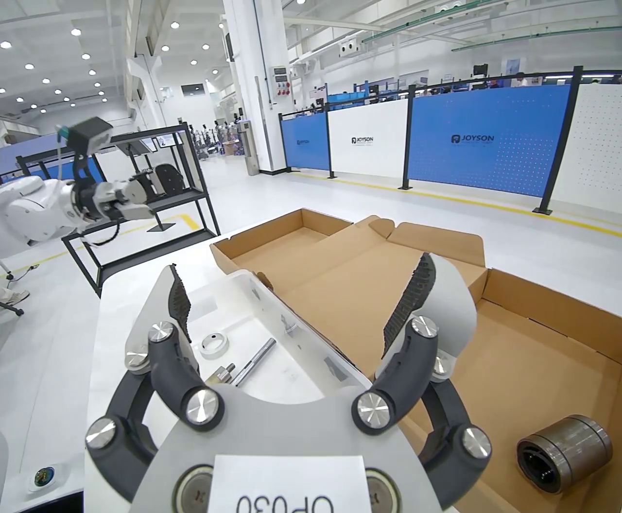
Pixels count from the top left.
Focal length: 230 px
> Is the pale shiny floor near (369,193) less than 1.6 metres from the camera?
No.
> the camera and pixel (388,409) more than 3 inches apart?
No.
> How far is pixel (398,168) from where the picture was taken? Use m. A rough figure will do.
Approximately 3.13 metres.
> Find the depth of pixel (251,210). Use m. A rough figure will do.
Approximately 3.18 metres.
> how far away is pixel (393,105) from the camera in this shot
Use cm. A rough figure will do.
Approximately 281 centimetres.
